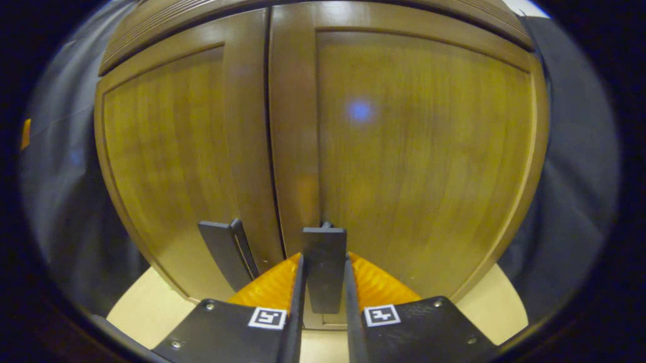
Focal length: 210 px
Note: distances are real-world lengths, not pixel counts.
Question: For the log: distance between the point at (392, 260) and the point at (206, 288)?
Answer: Approx. 11.4 inches

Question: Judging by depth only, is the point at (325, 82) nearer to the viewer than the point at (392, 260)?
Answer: Yes

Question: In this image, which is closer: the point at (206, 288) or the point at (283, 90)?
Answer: The point at (283, 90)

